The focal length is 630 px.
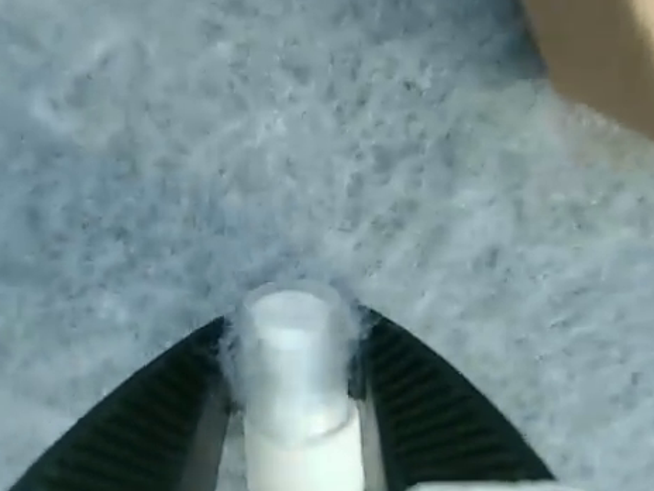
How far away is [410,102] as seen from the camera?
0.107 meters

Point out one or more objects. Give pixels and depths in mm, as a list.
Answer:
- cardboard box [619, 13]: 67 mm

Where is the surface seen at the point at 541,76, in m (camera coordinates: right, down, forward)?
(0.035, -0.028, 0.107)

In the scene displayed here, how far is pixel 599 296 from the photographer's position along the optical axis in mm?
124

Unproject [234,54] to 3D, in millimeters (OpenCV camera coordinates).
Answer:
(-15, -31, 103)

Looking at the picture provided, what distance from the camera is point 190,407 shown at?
0.335 feet

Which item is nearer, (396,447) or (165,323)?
(396,447)

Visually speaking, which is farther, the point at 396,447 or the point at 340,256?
the point at 340,256

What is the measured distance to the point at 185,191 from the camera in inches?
4.41

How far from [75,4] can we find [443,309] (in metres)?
0.084

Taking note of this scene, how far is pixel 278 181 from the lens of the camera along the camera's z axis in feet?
0.368

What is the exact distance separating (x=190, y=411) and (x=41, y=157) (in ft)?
0.167

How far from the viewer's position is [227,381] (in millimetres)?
118

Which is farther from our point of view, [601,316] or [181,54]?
[601,316]

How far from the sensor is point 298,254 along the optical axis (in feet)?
0.388

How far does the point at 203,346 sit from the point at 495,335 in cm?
5.6

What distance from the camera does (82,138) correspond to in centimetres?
10.7

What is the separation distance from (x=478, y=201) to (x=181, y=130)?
0.054 m
